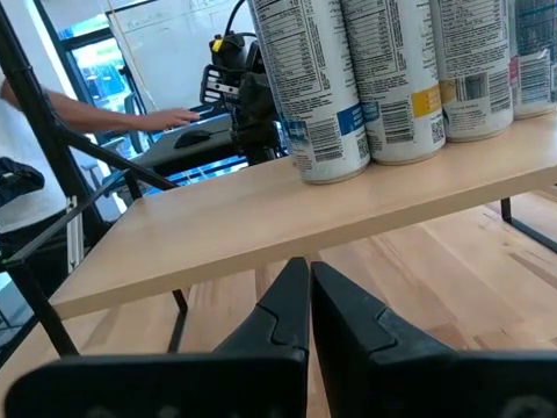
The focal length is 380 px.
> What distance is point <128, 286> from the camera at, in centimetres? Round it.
Around 22 centimetres.
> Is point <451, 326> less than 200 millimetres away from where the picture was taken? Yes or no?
No.
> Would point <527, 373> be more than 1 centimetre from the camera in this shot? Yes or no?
Yes.
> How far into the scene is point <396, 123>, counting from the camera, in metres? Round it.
Around 0.27 metres.
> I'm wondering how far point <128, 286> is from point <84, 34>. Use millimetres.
Around 3919 millimetres.
